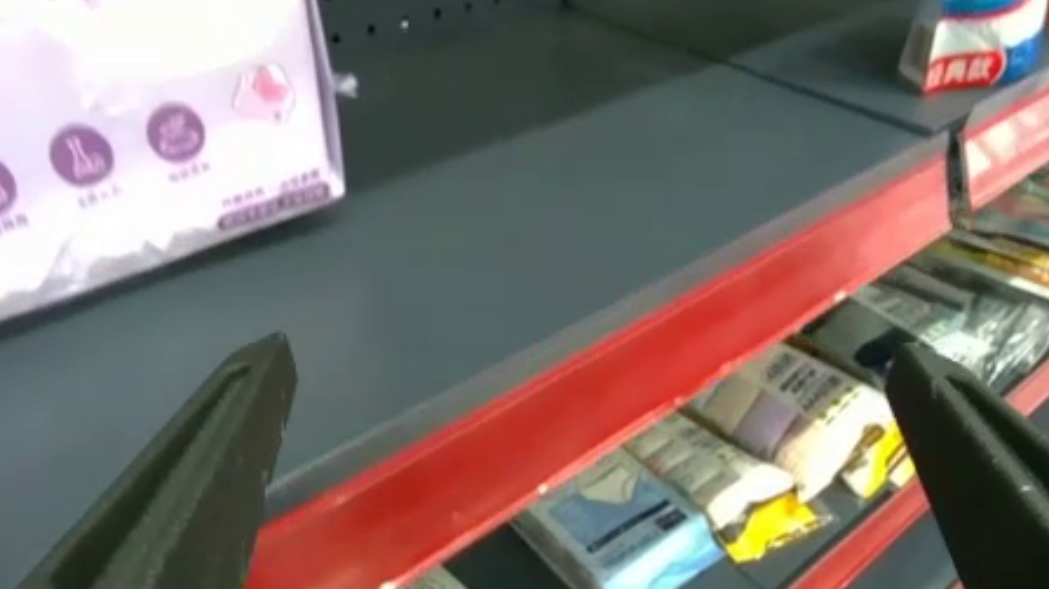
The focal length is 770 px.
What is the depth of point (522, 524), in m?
0.721
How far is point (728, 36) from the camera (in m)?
0.505
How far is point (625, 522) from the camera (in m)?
0.680
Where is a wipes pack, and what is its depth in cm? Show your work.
Pixel: (979, 17)
Opposite edges: (911, 30), (1040, 30)
Apparent size = 1040 − 911 = 129 px
Real size ≈ 7.3 cm
Distance = focal length × real size ÷ apparent size = 770 × 7.3 ÷ 129 = 43.6 cm
